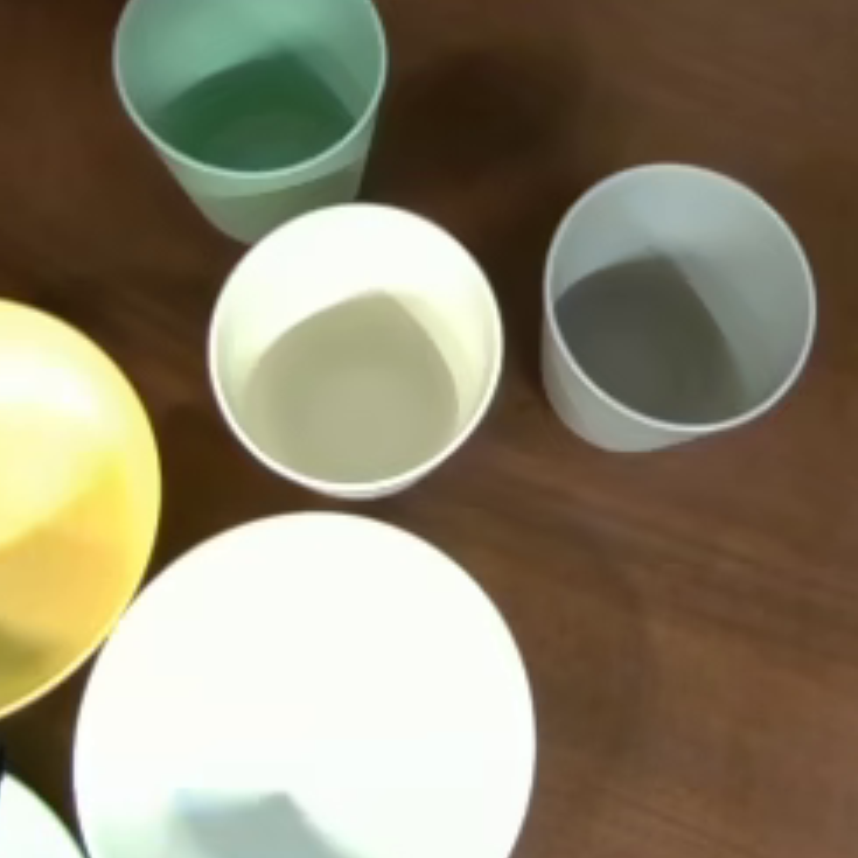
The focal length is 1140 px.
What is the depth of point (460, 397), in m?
0.36
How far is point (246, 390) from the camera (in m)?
0.34
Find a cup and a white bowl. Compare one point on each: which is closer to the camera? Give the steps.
Cup: pixel (684, 302), depth ≈ 38.7 cm
White bowl: pixel (302, 740), depth ≈ 33.9 cm
Compare the depths: 33.9 < 38.7
Closer: white bowl
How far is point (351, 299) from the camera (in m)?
0.36
